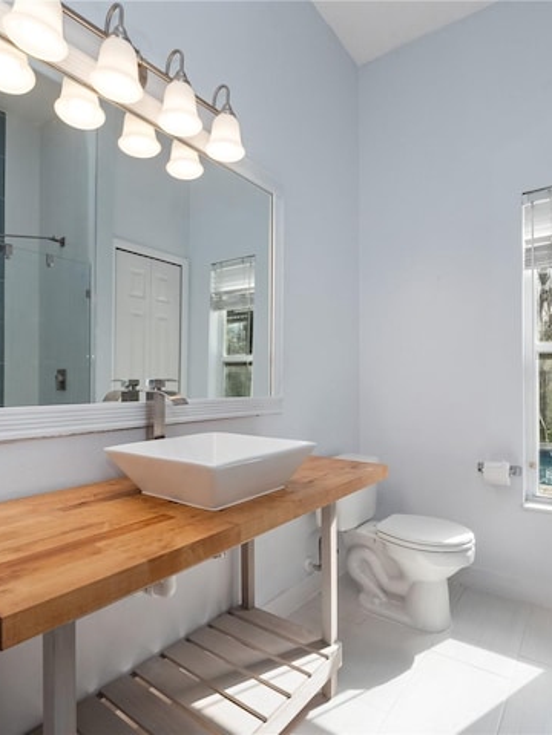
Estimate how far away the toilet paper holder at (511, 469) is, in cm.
222.5
